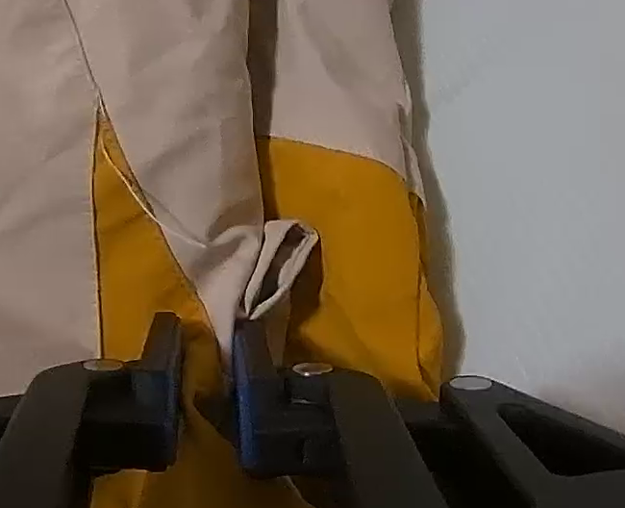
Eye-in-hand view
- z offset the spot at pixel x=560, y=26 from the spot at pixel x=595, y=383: 1.1 inches
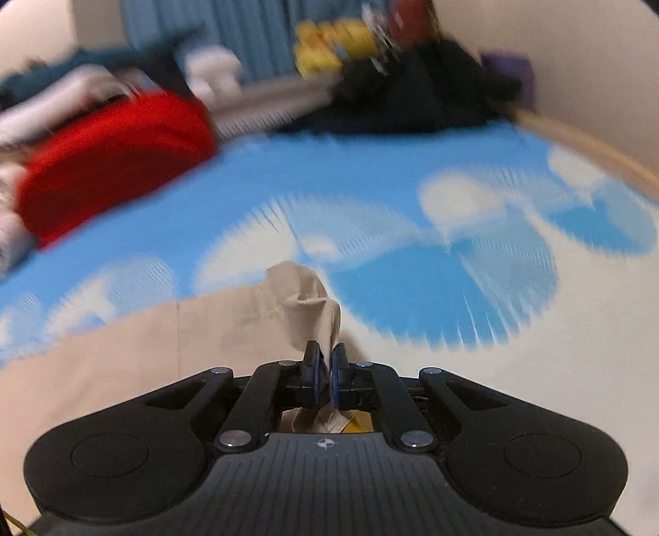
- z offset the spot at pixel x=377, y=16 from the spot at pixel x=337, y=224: 31.5 inches
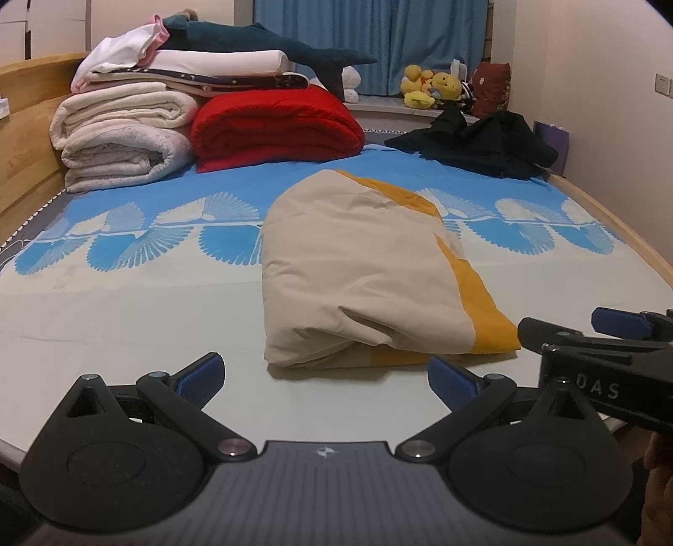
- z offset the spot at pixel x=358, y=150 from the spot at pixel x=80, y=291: 22.1 inches
